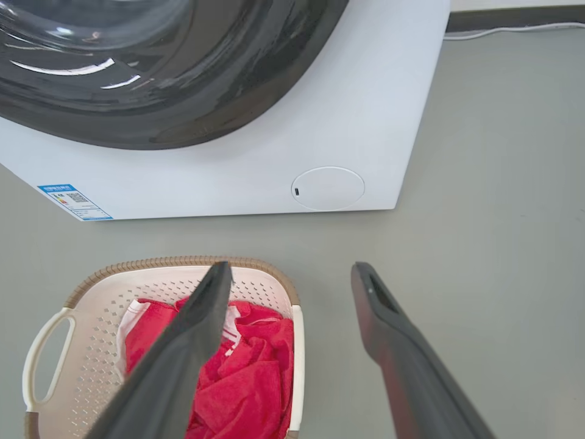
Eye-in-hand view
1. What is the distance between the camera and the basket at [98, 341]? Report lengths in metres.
Around 0.373 metres.
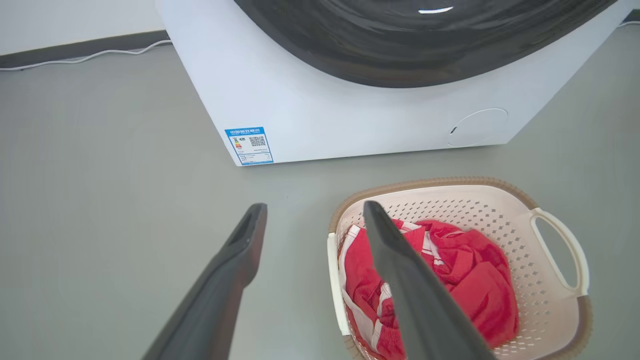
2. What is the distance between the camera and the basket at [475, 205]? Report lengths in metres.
Around 0.382 metres.
